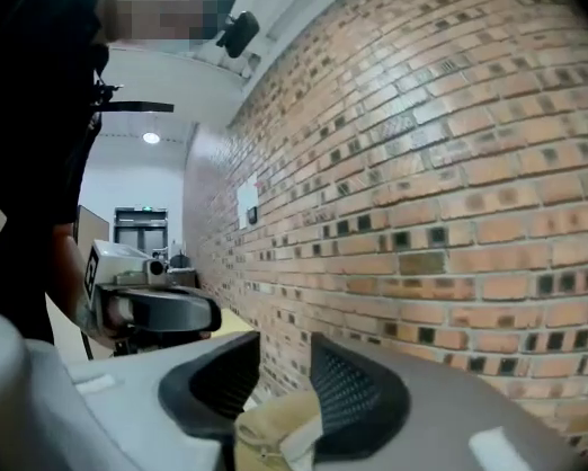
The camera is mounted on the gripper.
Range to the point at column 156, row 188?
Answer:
Approx. 423 cm.
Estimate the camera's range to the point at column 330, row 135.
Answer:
Approx. 58 cm.
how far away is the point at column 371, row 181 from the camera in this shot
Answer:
Approx. 47 cm.
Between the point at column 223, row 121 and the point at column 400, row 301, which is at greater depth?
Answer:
The point at column 223, row 121.
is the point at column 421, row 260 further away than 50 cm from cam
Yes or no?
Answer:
No.
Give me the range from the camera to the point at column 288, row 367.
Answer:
Approx. 72 cm.
